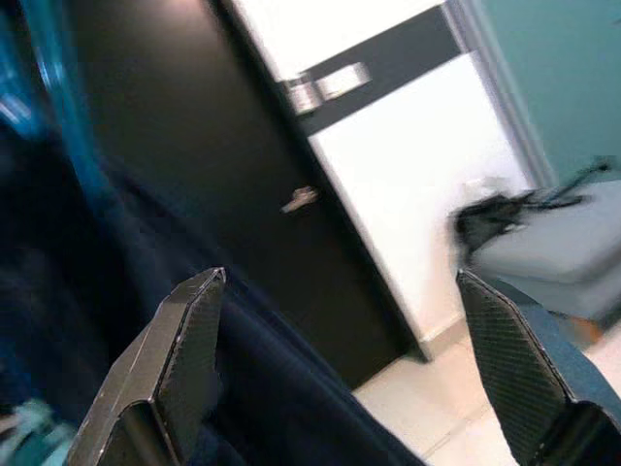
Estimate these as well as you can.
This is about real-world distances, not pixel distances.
measured distance the spot at 507,327 to the spot at 140,423 = 7.7 centimeters
measured depth of the spot at 598,411 = 6.6 centimeters
camera depth of the spot at 98,401 = 7.2 centimeters
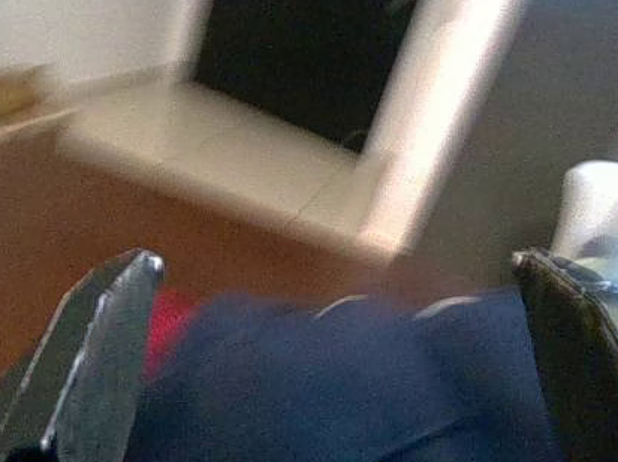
measured distance the spot at 93,420 to the spot at 123,432 = 1.3 centimeters
measured depth of the spot at 93,420 = 8.0 centimeters
camera depth of the spot at 123,432 = 9.2 centimeters
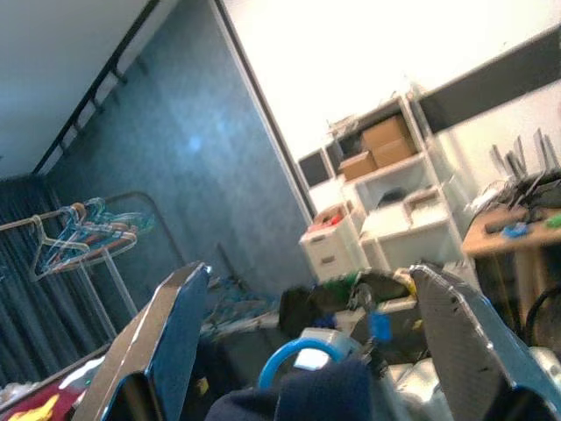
measured distance the spot at 492,360 to the spot at 133,370 = 6.9 centimeters
measured depth of the spot at 473,374 = 7.5 centimeters
camera depth of the spot at 489,352 = 7.0 centimeters
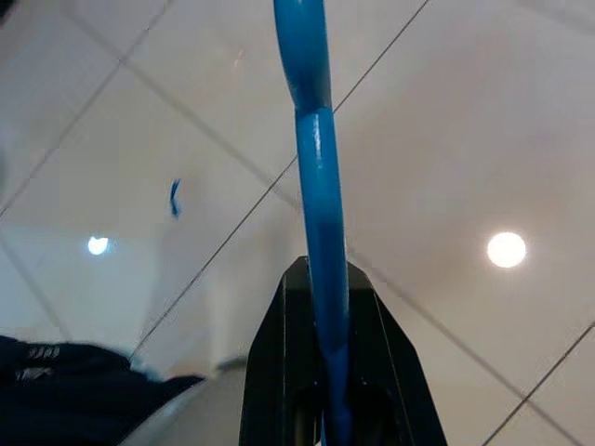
measured distance the spot at 421,370 to the spot at 206,78 = 91.9 centimeters
measured depth of the spot at 321,286 = 6.8 centimeters
camera depth of the spot at 421,370 = 6.8 centimeters
